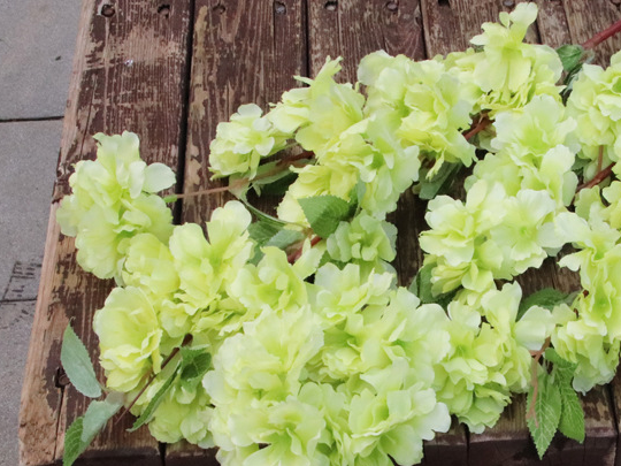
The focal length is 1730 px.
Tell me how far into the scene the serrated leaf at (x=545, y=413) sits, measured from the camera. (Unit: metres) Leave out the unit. 1.31
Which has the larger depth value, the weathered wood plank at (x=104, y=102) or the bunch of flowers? weathered wood plank
